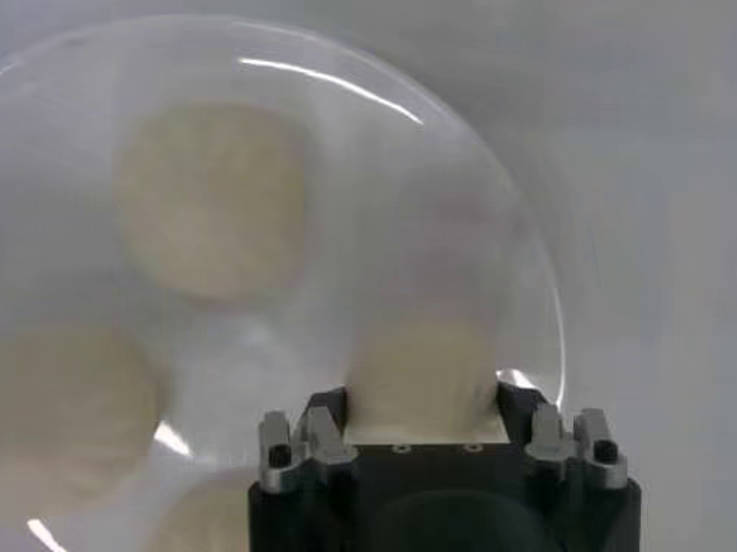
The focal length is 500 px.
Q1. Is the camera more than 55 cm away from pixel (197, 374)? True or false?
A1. false

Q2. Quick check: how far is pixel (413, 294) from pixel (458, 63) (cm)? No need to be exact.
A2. ~12 cm

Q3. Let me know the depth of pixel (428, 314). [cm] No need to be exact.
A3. It's 25 cm away.

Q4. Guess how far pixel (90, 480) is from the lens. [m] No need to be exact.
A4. Its depth is about 0.23 m.

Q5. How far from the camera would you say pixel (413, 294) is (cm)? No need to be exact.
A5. Pixel (413, 294) sits about 25 cm away.

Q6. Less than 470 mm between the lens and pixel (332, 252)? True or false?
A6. true

